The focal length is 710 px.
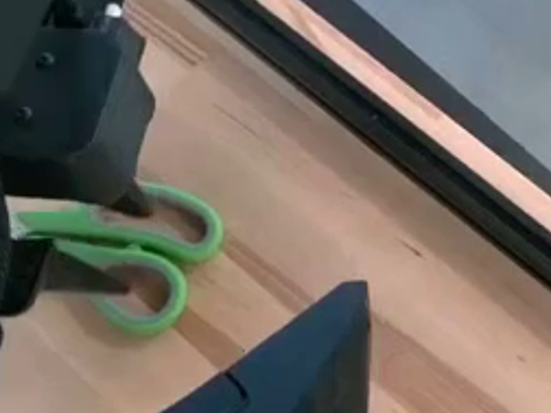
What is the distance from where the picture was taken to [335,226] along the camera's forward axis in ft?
1.286

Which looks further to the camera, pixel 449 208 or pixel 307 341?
pixel 449 208

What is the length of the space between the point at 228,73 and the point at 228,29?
30mm

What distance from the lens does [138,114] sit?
26.8 centimetres

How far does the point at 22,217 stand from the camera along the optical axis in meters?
0.406

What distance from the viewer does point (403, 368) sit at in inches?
14.30

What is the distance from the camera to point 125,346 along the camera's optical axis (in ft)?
1.247

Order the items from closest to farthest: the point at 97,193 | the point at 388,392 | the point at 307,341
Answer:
the point at 307,341 → the point at 97,193 → the point at 388,392

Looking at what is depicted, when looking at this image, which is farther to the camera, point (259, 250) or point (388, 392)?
point (259, 250)

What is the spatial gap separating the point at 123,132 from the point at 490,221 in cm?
20.9

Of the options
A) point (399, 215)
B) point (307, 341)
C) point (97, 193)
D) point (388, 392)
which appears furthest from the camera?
point (399, 215)

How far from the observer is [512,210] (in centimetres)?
37.1

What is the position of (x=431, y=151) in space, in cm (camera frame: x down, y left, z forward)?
(-3.0, -8.7, 38.7)

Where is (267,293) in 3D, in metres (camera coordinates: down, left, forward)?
(0.046, 0.002, 0.383)

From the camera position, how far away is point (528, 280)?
372mm

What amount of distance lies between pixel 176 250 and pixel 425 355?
14.2 centimetres

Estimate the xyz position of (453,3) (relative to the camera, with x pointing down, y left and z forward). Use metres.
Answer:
(-0.464, -0.403, 1.566)

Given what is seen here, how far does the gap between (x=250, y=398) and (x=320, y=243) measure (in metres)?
0.320

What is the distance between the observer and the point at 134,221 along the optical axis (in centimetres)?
40.5

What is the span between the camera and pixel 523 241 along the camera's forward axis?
0.370m

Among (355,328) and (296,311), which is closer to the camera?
(355,328)

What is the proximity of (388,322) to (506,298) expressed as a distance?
66 millimetres

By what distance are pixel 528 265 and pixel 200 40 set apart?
9.17 inches
